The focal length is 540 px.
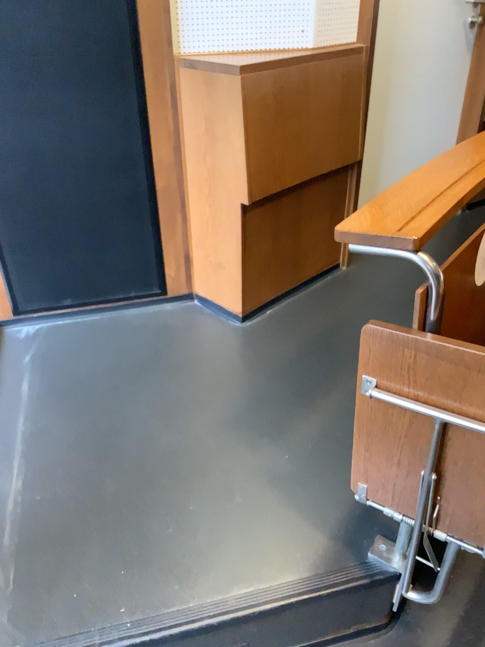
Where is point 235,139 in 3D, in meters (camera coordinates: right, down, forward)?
(-0.02, -0.56, 1.72)

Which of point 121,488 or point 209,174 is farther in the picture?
point 209,174

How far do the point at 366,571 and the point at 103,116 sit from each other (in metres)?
1.52

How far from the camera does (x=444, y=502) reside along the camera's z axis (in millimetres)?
994

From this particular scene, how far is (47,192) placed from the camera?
1840 millimetres

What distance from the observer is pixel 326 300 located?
7.25 feet

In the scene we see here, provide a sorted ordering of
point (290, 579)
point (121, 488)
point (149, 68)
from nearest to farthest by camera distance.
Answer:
point (290, 579) < point (121, 488) < point (149, 68)

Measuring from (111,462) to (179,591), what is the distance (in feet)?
1.41

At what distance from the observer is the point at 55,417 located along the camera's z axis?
1.63 m

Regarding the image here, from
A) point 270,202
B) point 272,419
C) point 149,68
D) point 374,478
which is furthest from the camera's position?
point 270,202

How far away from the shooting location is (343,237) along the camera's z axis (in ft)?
3.01

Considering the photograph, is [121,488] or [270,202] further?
[270,202]

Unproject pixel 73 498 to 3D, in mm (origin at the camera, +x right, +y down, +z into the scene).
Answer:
(-424, 457, 1365)

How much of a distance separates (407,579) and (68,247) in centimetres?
151

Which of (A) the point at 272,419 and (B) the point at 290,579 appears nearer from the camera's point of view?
(B) the point at 290,579

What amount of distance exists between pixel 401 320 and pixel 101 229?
1.16 meters

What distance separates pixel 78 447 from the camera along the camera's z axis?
152 centimetres

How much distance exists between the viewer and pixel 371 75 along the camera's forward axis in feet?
7.23

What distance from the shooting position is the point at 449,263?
103 centimetres

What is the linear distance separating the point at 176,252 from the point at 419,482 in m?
1.37

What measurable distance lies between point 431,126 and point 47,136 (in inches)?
71.3

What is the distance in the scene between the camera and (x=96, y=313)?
2.11 meters

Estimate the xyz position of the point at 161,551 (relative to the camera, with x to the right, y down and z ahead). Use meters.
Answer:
(-0.18, 0.53, 1.24)
